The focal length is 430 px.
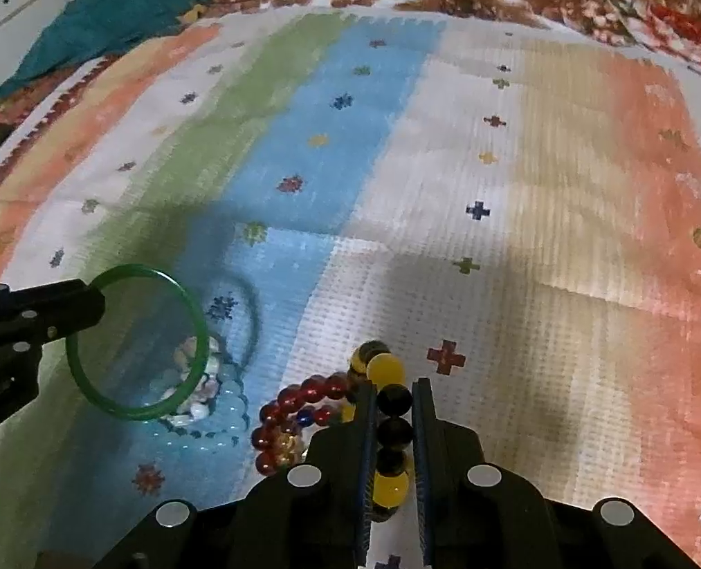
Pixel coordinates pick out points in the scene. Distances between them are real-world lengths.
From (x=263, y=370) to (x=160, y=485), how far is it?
0.304 feet

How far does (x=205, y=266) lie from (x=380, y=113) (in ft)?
0.659

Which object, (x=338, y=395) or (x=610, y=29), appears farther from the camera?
(x=610, y=29)

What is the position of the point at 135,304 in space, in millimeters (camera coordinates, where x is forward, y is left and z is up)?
(274, 152, -13)

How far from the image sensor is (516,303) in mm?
231

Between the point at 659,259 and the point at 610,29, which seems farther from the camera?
the point at 610,29

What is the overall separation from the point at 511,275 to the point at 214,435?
0.195 metres

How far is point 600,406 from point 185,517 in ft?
0.677

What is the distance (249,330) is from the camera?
25.0 centimetres

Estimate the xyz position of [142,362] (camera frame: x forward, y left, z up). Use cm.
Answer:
(24.7, 13.4, -4.8)

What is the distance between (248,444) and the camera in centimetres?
21.1

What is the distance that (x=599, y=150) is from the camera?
0.995 feet

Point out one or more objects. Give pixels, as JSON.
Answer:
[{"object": "yellow-and-dark bead bracelet", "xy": [387, 372]}]

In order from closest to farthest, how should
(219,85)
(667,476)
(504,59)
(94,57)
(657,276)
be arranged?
(667,476) < (657,276) < (504,59) < (219,85) < (94,57)

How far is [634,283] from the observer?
0.228 m

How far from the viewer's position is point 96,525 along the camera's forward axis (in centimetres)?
18.9

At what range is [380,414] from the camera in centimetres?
11.4

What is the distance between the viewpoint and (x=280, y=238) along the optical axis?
0.939 feet
